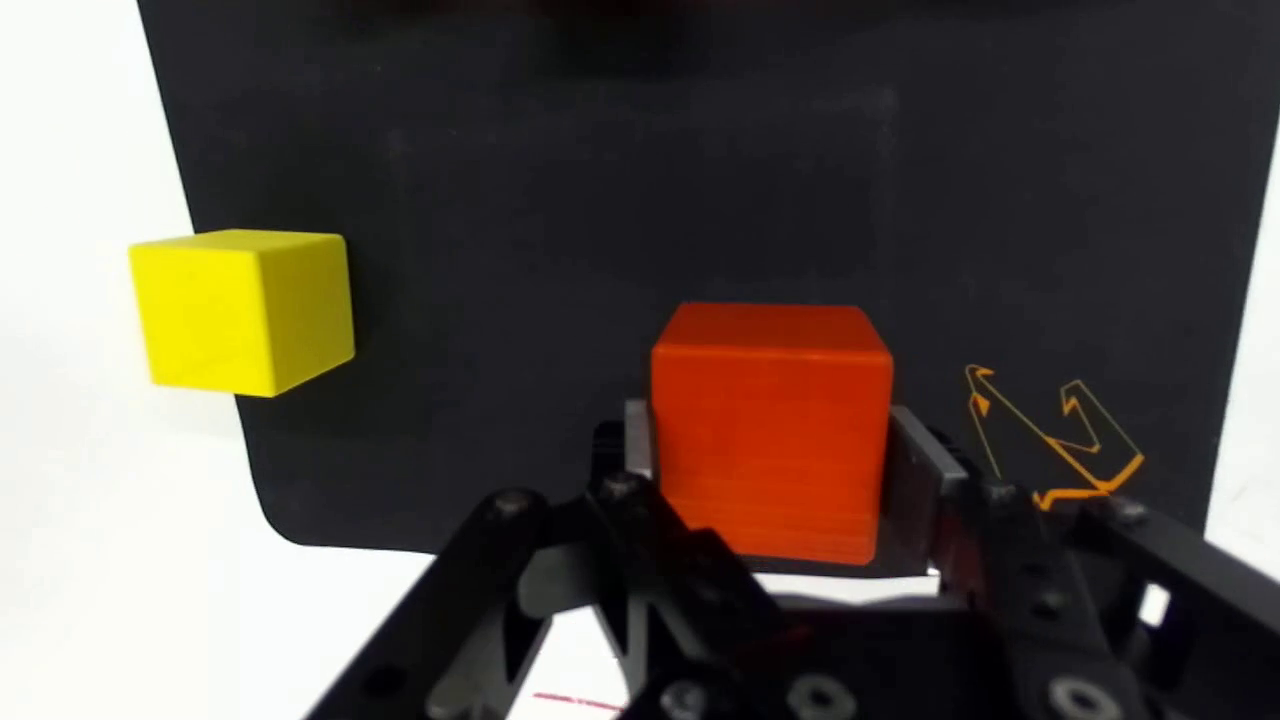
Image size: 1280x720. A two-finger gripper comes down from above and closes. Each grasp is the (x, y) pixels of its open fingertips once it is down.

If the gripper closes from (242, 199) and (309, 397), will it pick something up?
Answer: Yes

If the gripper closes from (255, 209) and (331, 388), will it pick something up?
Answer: Yes

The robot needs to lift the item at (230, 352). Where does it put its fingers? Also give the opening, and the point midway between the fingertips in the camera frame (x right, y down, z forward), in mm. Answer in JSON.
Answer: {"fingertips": [[252, 183], [290, 409]], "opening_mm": 84, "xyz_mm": [-133, -22, 266]}

